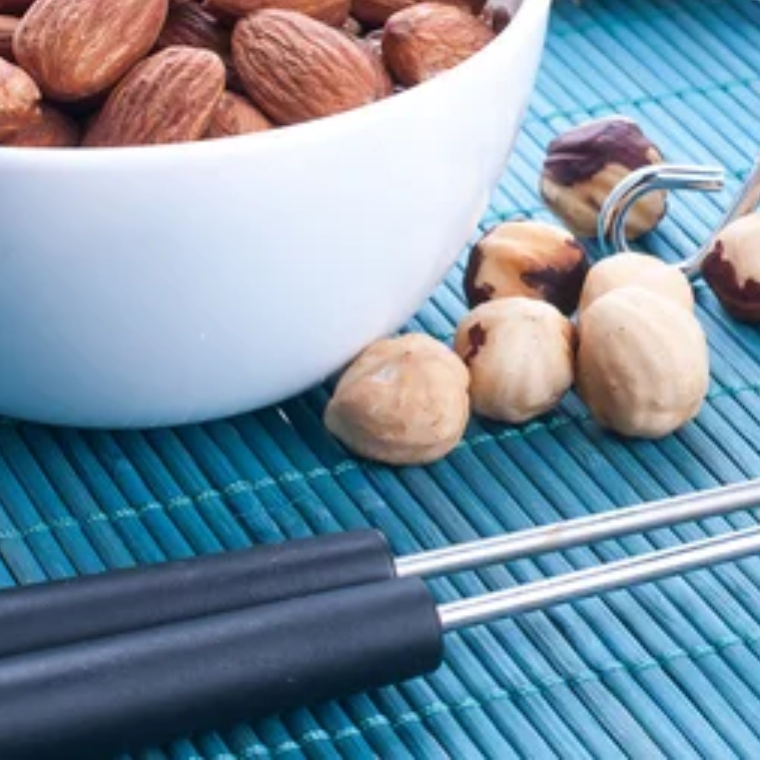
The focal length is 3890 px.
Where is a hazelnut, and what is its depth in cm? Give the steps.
Position in the image: (641, 361)
Edges: (620, 289), (659, 437)
Apparent size = √((659 − 620)² + (437 − 289)²) = 153 px
Physical size ≈ 1.7 cm
Depth = focal length × physical size / apparent size = 3890 × 1.7 / 153 = 43.2 cm
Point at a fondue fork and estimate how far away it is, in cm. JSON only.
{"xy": [370, 557], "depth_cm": 39.5}
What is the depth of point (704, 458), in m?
0.438
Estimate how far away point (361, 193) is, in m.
0.411
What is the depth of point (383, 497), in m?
0.427
